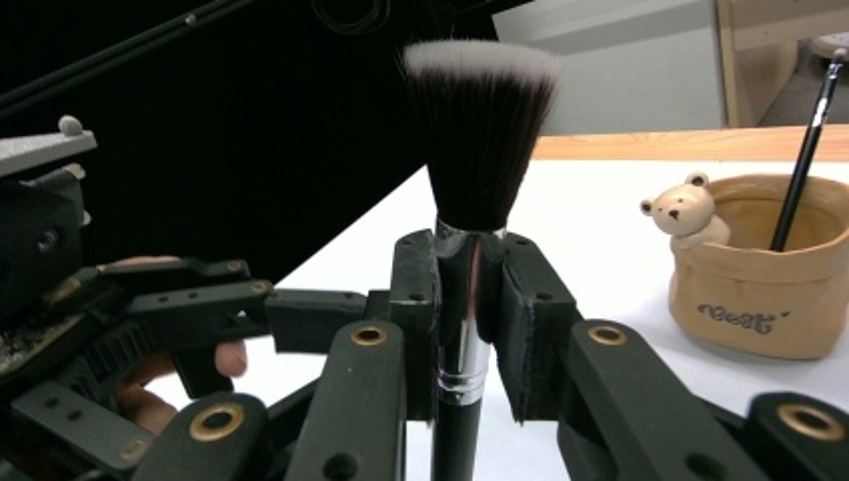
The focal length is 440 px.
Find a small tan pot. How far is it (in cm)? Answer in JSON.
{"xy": [759, 299], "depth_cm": 21.0}
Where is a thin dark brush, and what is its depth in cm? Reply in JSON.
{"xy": [481, 83], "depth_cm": 6.8}
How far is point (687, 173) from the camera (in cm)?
39.4
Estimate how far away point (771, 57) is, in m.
1.43
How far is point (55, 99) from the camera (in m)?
0.95
